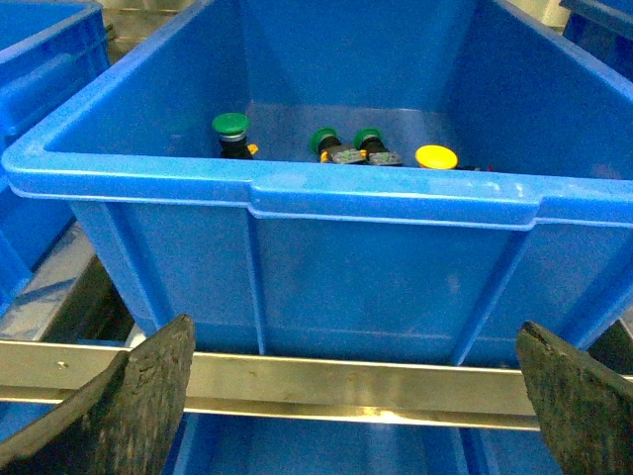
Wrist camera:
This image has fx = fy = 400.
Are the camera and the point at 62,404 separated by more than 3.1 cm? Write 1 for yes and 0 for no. 1
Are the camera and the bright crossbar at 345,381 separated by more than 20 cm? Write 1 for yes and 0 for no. 1
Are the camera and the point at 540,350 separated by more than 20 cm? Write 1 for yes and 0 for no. 0
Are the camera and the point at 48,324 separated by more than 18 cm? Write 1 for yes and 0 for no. 1
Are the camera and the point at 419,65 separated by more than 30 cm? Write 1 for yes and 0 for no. 1
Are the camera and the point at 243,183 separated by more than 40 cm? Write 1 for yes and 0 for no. 0
